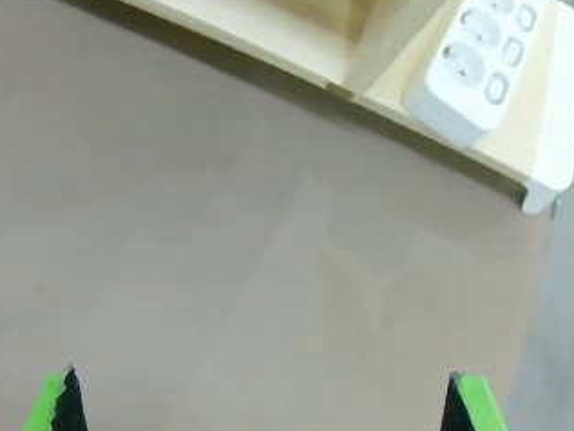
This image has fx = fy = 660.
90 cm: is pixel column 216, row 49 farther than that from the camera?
No
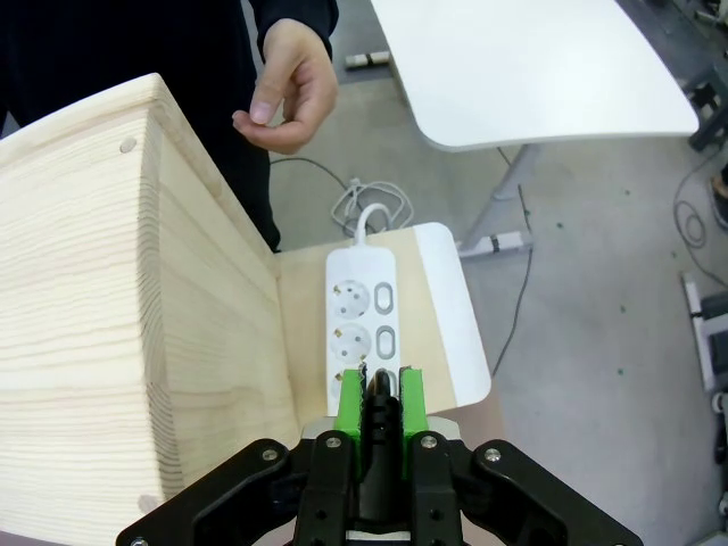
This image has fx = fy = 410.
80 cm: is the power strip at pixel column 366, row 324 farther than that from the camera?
No
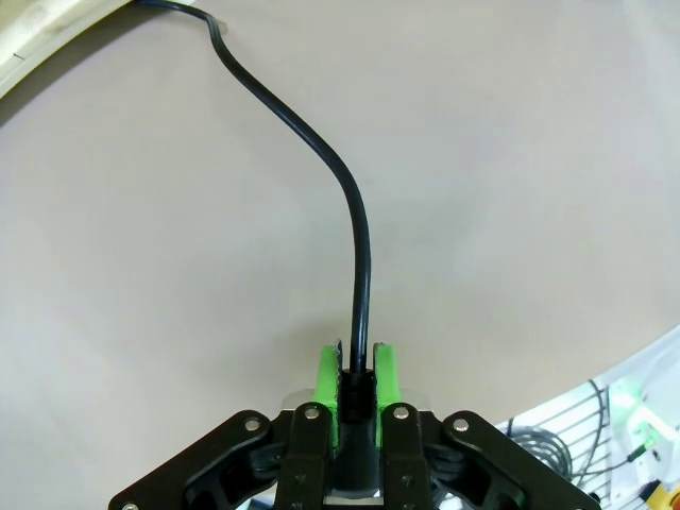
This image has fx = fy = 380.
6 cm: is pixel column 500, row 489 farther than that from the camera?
Yes
